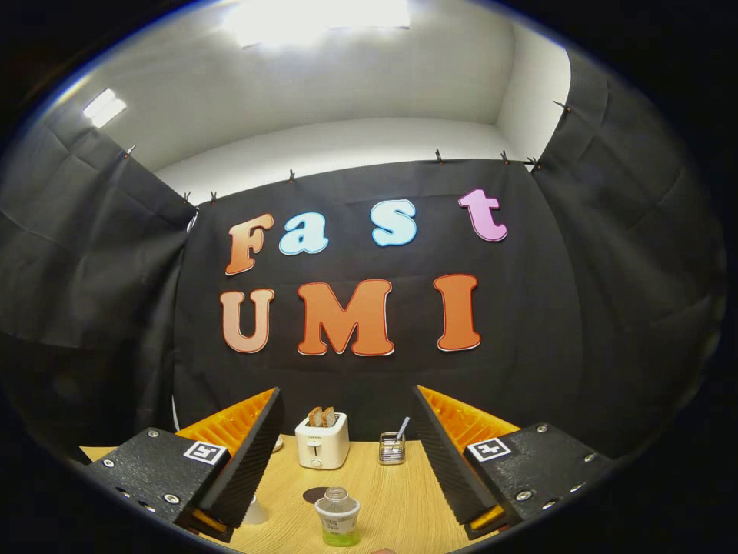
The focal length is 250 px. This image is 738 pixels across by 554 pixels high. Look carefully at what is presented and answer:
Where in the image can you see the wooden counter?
(403, 500)

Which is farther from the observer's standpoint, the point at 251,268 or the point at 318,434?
the point at 251,268

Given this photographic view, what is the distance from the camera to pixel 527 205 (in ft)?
2.919

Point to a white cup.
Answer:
[254, 511]

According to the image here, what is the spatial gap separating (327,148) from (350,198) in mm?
1080

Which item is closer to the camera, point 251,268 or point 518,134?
point 251,268

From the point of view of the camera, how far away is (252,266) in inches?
37.54

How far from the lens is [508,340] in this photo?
0.718 m

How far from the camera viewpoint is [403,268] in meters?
0.849

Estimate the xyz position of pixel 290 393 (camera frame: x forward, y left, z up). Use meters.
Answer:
(0.747, 0.261, -0.458)

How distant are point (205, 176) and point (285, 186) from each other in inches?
51.10

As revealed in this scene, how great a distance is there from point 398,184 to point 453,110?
1.679m

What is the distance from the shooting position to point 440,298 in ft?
2.613

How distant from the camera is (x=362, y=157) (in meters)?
1.650

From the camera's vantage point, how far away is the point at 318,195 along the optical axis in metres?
1.045

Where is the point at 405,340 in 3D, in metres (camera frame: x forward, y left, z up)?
(0.764, -0.117, -0.227)

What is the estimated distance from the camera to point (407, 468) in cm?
44.9

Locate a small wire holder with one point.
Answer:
(392,448)

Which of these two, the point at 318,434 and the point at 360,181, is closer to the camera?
the point at 318,434

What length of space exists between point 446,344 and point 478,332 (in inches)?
4.59
